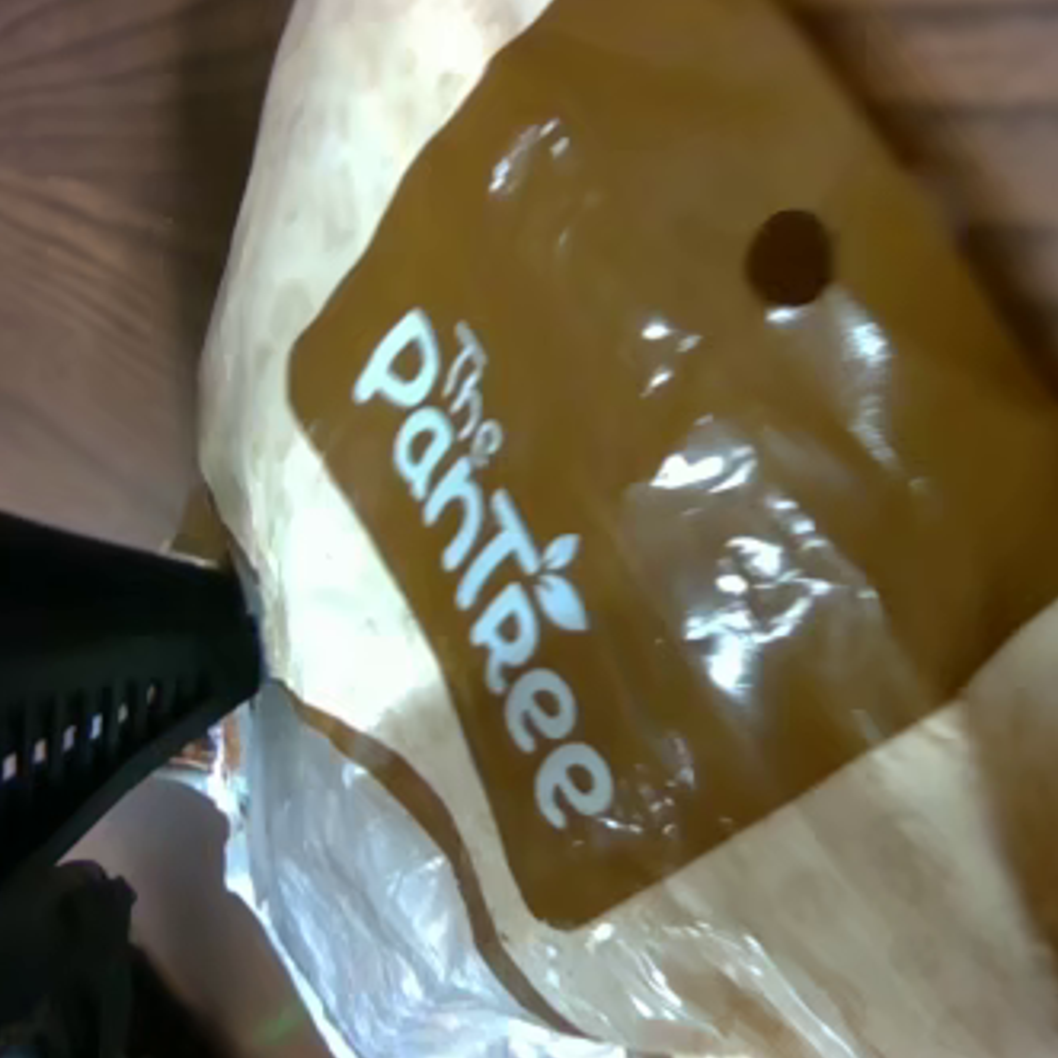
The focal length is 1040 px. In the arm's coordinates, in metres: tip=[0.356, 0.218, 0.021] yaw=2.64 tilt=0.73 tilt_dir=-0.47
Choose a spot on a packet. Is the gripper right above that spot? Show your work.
Packet: at (736, 752)
Spot straight below the gripper: (775, 819)
Offset right in the picture: about -0.005 m
Offset up in the picture: about 0.005 m
Picture right, in the arm's axes = (cos(yaw), sin(yaw)) = (cos(2.64), sin(2.64)) = (-0.877, 0.481)
Picture up, in the arm's axes = (-sin(yaw), cos(yaw)) = (-0.481, -0.877)
Move = offset right * picture right + offset up * picture up = -0.005 * (-0.877, 0.481) + 0.005 * (-0.481, -0.877) = (0.002, -0.007) m
Target = tip + move = (0.356, 0.218) + (0.002, -0.007) = (0.358, 0.211) m
Length of the move = sqrt(0.002^2 + (-0.007)^2) = 0.007 m
Lined up (within 0.02 m)? 0.007 < 0.02, so yes
